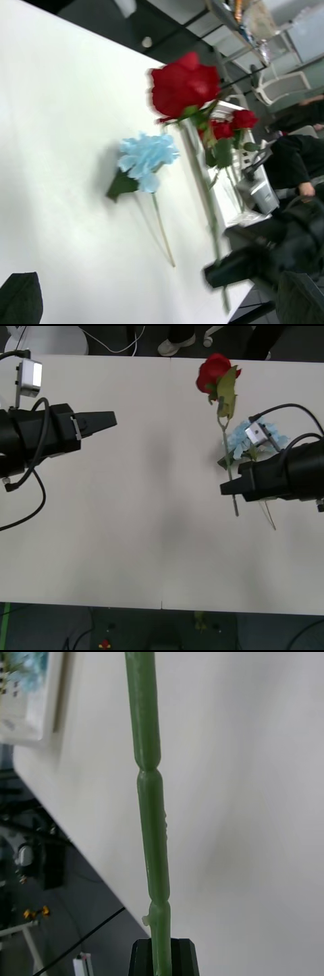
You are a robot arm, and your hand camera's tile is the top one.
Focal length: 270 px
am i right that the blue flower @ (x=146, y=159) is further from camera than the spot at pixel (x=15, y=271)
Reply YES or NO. YES
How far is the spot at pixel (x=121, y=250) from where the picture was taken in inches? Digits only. 18.2
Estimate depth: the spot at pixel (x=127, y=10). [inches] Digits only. 83.9
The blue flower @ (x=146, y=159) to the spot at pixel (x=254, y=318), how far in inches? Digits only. 48.0
